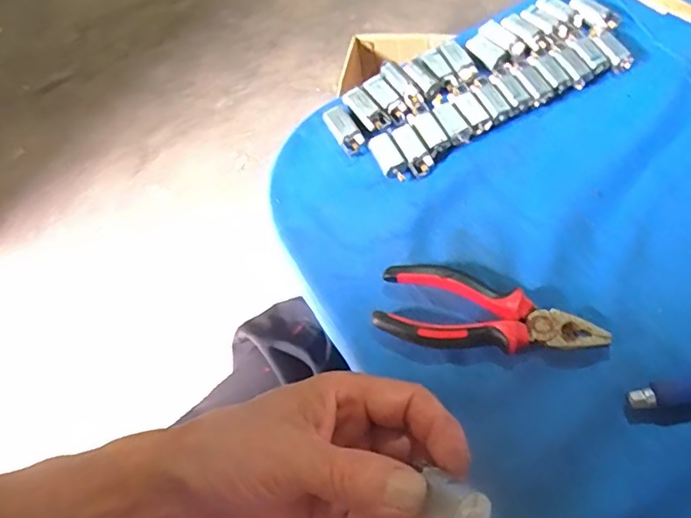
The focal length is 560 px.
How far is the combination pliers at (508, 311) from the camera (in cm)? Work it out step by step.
Edge pixels: (384, 279), (612, 341)
True size parallel to the image plane ≈ 16.3 cm
Size in the image = √((612 - 384)² + (341 - 279)²) = 236 px
Distance from the camera = focal length × true size / size in the image = 560 × 16.3 / 236 = 38.7 cm
